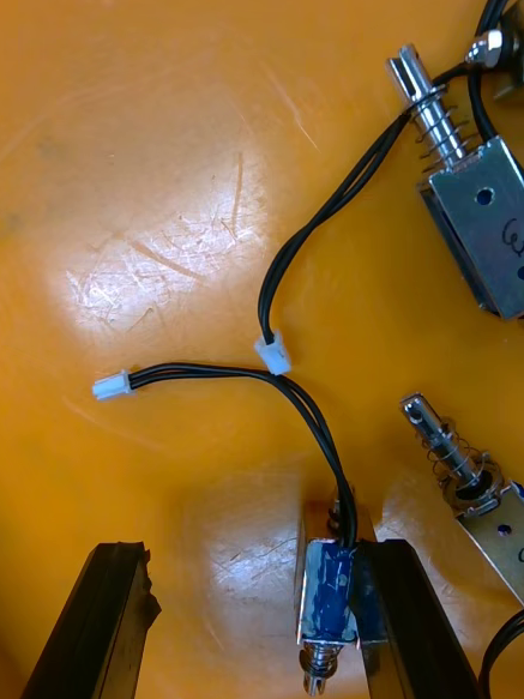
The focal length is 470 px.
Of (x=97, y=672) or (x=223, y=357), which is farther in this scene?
(x=223, y=357)

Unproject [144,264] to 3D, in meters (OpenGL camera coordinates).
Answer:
(-0.026, 0.019, -0.104)

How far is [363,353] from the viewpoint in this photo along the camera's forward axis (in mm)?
104

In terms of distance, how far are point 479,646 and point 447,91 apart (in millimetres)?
130

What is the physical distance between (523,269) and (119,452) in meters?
0.097

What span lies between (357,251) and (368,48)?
0.127ft

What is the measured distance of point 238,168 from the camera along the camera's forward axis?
9.7 cm

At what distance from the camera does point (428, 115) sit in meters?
0.083

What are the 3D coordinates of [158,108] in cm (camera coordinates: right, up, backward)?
(-2.1, 5.0, -9.6)

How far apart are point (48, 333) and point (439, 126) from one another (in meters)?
0.095

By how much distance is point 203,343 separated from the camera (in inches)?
4.24

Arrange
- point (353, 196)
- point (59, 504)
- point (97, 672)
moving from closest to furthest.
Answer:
point (97, 672), point (353, 196), point (59, 504)

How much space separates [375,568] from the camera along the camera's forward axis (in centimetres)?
9.0

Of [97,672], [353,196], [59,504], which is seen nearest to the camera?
[97,672]

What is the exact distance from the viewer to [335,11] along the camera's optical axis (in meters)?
0.088

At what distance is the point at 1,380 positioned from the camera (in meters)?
0.116

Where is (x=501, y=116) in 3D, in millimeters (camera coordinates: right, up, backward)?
(46, 45, -89)

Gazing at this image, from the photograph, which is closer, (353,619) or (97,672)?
(97,672)

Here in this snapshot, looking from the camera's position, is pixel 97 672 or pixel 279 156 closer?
pixel 97 672

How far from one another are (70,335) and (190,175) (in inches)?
1.84

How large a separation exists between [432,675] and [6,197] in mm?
121

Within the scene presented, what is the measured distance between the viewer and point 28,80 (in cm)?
9.7

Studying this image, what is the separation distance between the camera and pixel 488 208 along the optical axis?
8.0cm
